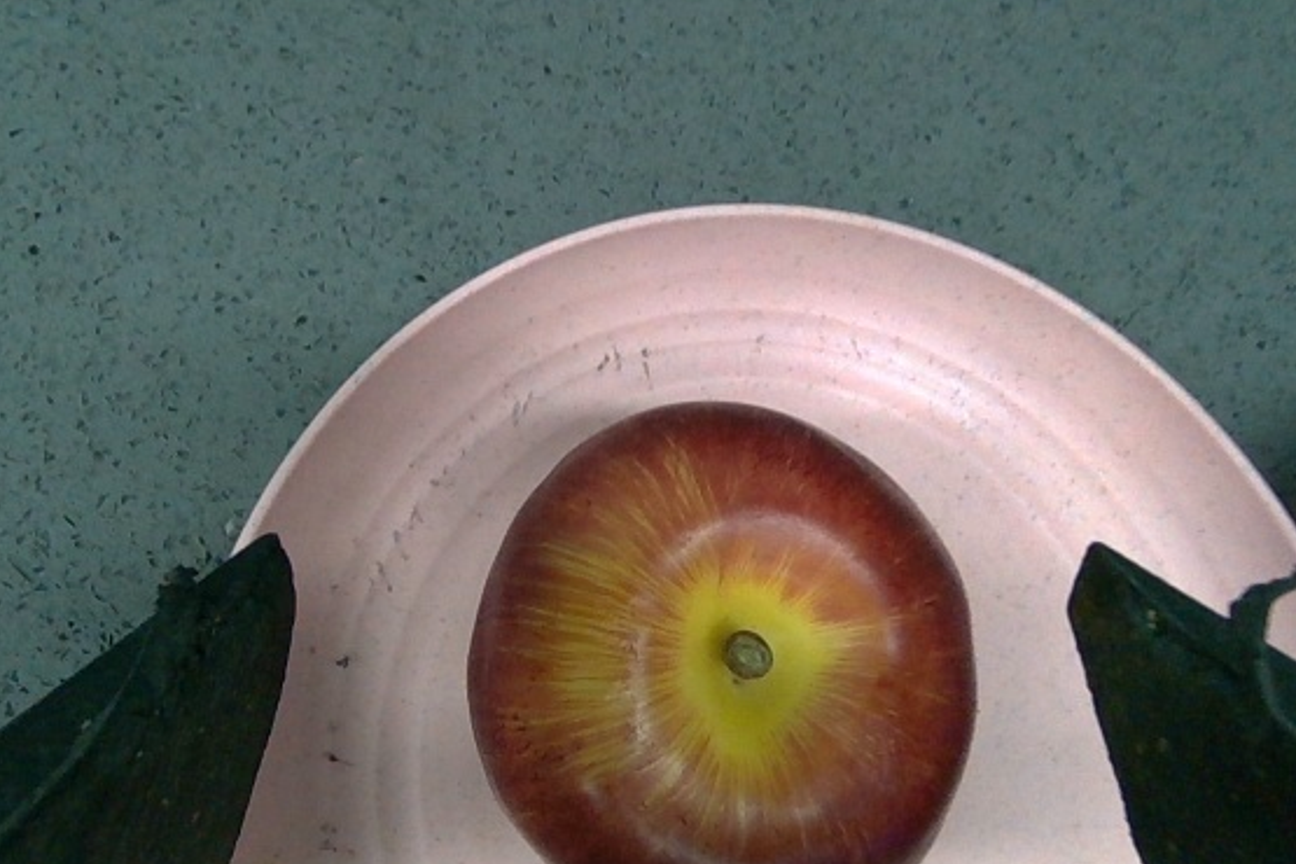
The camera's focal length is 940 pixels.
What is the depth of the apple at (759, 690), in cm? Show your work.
Real size ≈ 7.0 cm
Opposite edges: (491, 572), (959, 779)
Apparent size = sqrt((959 - 491)^2 + (779 - 572)^2) = 512 px
Depth = focal length * real size / apparent size = 940 * 7.0 / 512 = 12.9 cm
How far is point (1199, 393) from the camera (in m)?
0.23
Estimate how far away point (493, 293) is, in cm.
19.1
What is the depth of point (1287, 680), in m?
0.08
